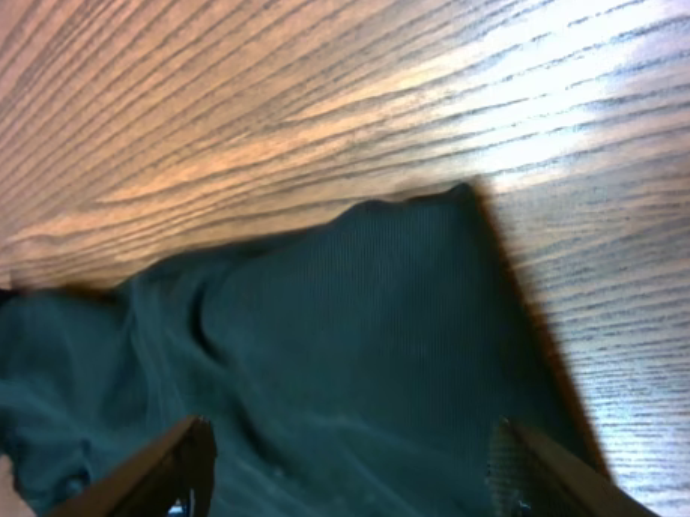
Q: Can you tell me the distance from the gripper's fingers to the black fabric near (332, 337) in centimeters?
A: 9.5 cm.
